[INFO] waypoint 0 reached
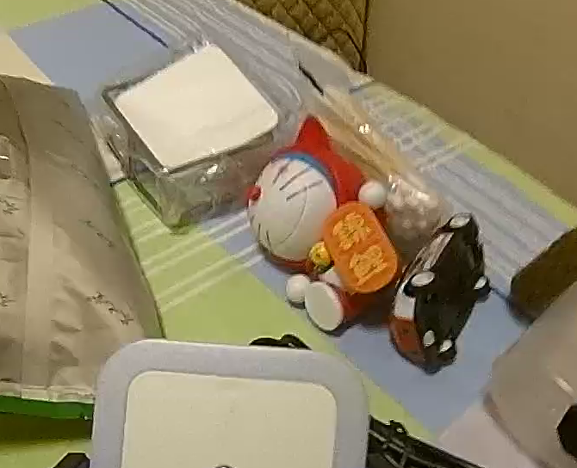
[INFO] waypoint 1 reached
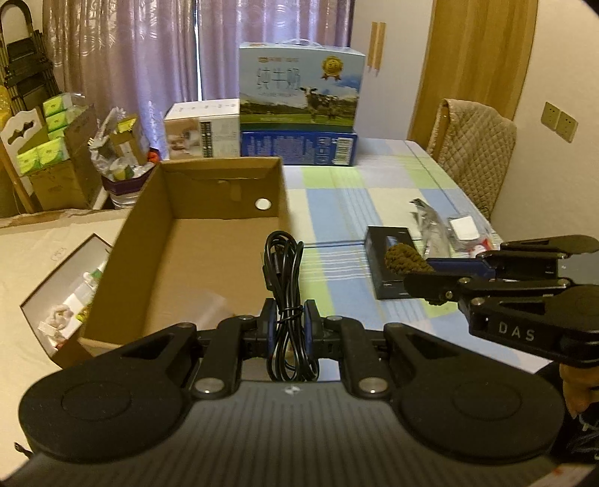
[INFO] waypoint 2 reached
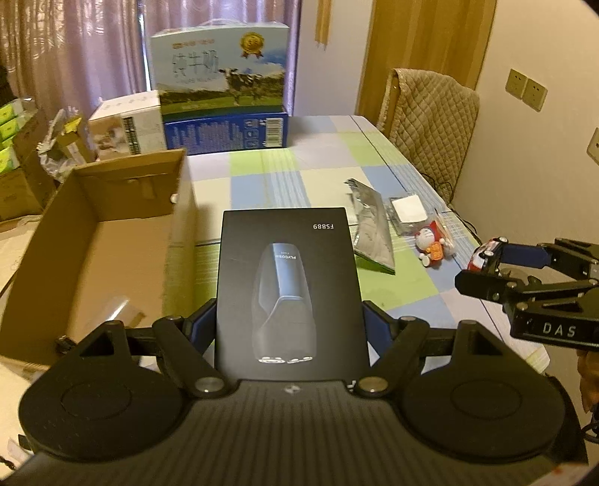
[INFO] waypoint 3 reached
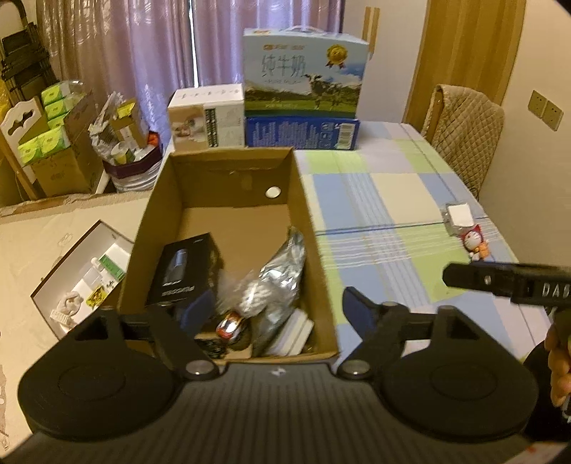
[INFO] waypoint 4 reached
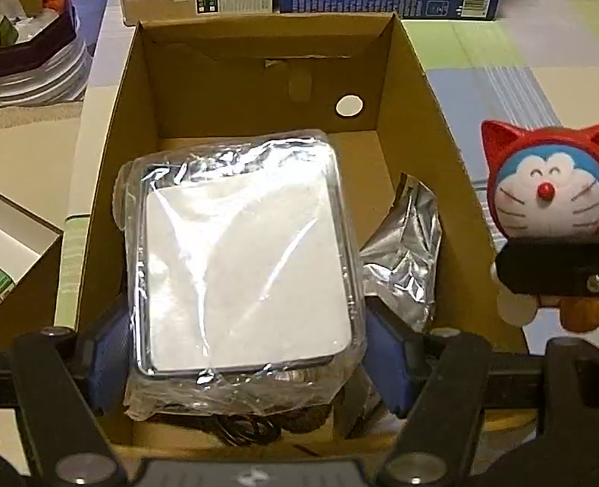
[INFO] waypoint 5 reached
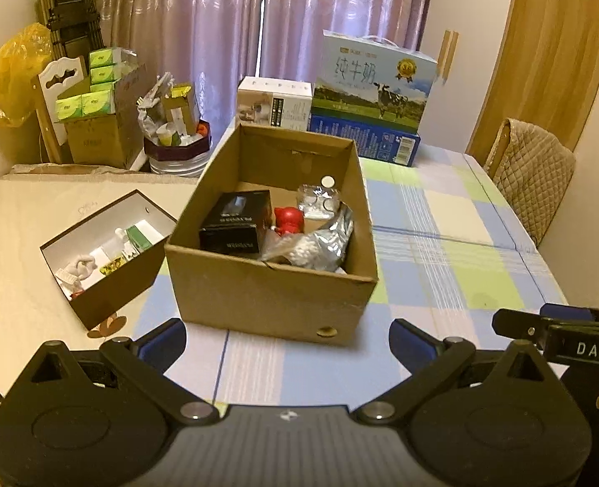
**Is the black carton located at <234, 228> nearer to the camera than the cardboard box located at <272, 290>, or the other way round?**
The cardboard box

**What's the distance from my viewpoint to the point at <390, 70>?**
Roughly 604mm

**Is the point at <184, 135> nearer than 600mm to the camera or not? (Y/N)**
N

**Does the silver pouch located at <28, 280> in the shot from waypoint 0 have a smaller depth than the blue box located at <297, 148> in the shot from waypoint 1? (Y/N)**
Y

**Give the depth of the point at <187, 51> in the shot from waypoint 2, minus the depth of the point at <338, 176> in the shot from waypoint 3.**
-164mm

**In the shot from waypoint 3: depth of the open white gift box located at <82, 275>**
Roughly 652mm

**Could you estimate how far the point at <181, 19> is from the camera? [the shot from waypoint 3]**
Roughly 1044mm

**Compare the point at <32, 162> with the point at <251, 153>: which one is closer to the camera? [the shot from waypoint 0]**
The point at <32, 162>

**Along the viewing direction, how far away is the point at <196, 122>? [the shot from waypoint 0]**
Roughly 261mm

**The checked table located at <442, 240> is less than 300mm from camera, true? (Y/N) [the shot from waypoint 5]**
N

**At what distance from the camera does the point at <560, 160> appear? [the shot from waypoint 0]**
Roughly 802mm

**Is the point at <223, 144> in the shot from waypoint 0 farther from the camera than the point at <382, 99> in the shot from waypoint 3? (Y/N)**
N

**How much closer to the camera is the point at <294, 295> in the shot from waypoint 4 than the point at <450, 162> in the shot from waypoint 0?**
180mm

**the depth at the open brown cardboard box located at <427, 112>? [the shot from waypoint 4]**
Roughly 373mm

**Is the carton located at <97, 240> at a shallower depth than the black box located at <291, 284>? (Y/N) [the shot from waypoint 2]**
N

